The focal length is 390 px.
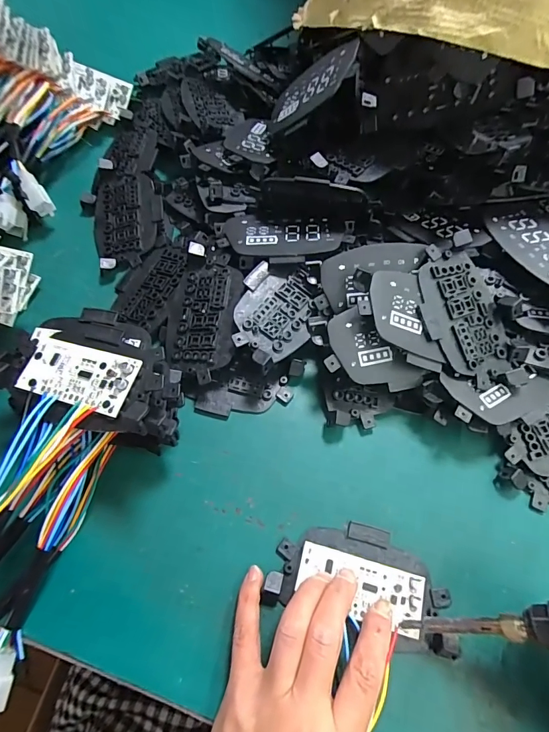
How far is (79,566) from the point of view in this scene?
0.867 ft

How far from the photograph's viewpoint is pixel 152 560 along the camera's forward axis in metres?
0.268

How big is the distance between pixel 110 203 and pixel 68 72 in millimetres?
170

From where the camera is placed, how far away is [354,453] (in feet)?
0.982

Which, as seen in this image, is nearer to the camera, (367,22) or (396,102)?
(367,22)

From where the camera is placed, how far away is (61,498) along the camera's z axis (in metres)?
0.252

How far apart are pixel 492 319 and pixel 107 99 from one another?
453mm

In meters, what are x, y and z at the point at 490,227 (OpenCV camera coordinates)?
(0.183, -0.117, 0.329)

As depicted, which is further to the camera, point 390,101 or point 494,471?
point 390,101

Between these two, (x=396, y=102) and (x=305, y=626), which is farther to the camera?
(x=396, y=102)

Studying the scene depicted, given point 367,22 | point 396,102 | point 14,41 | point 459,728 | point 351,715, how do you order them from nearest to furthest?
point 351,715 → point 459,728 → point 367,22 → point 396,102 → point 14,41

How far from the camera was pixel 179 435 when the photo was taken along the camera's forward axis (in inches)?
11.85

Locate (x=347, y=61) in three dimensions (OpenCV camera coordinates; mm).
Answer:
(56, -236, 303)

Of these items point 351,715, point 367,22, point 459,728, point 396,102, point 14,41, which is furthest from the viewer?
point 14,41

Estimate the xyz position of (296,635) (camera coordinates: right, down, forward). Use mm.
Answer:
(12, 149, 216)

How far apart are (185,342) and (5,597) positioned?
0.205 metres

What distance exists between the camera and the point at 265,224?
344 mm

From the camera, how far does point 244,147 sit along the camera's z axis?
1.224ft

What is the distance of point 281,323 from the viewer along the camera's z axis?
0.309 m

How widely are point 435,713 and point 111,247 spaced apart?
0.431 m

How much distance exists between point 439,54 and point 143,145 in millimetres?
290

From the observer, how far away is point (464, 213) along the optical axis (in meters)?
0.343

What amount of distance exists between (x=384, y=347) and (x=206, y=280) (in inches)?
6.10
